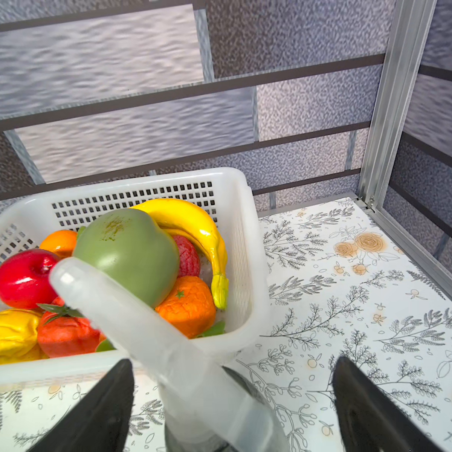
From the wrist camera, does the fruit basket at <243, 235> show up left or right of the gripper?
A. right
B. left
A
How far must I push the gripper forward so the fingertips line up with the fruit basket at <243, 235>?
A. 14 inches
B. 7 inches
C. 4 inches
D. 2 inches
B
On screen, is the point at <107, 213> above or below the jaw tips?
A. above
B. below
A
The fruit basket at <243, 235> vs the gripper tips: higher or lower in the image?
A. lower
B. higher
B
